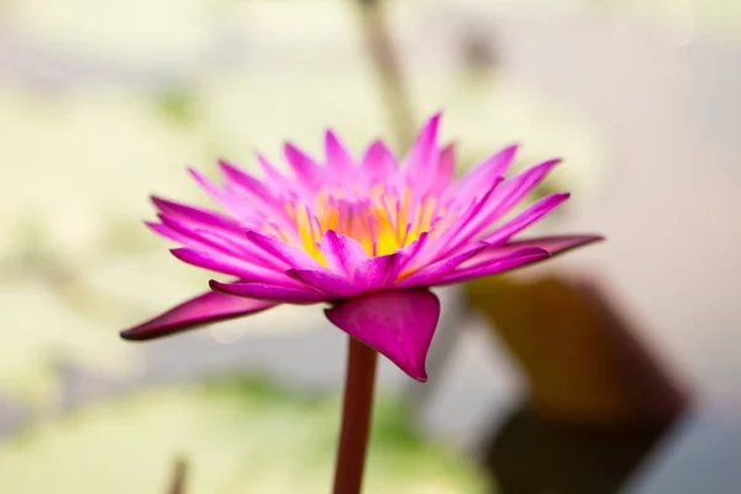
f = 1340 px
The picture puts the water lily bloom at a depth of 0.357 meters.
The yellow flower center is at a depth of 0.358 meters.
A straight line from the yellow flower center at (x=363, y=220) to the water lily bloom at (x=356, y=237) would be 0.005 meters long.
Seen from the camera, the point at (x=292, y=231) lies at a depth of 0.360 meters.
